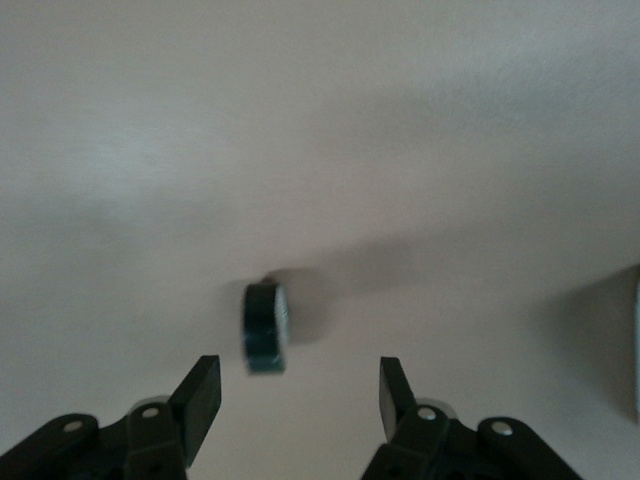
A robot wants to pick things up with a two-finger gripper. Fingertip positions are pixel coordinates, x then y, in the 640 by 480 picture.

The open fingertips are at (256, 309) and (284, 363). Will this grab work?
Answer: No

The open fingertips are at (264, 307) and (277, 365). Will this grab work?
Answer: No

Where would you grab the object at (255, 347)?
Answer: [[233, 315], [303, 312]]

